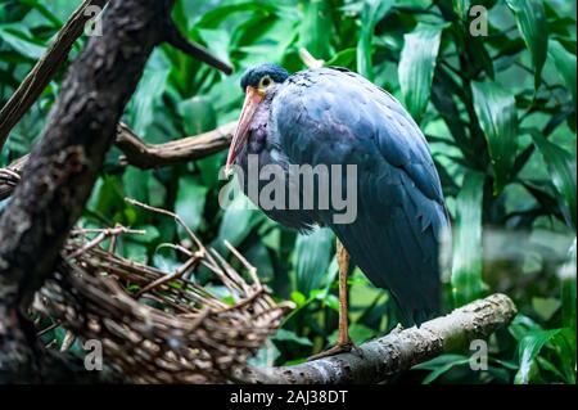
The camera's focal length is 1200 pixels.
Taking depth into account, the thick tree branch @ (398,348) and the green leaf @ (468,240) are 89 cm apart.
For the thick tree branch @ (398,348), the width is 10 cm.
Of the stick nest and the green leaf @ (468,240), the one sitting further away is the green leaf.
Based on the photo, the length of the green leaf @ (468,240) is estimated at 40 cm.
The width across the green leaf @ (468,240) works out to 8 cm.
